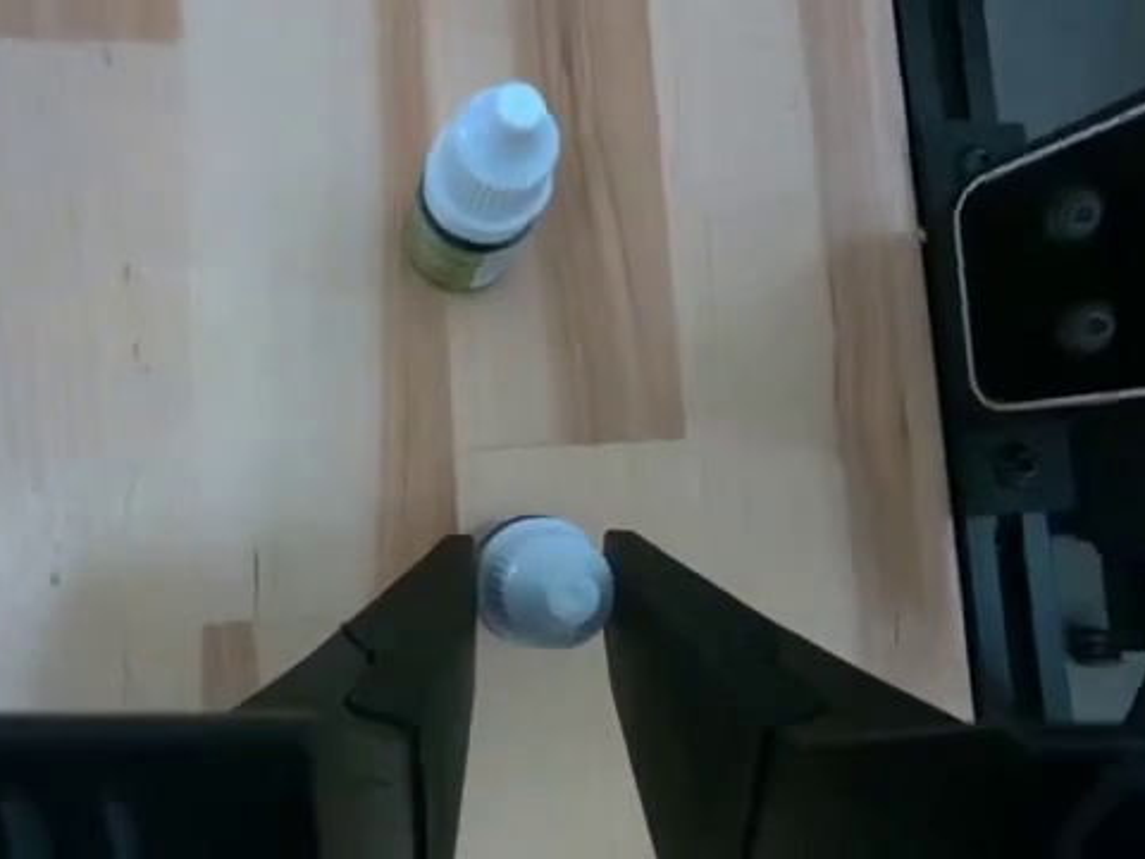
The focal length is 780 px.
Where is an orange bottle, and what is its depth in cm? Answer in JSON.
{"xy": [540, 581], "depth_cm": 9.3}
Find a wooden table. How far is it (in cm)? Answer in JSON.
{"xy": [89, 311], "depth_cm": 12.9}
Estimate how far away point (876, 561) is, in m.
0.148
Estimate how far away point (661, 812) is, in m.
0.082
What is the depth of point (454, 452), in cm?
13.6
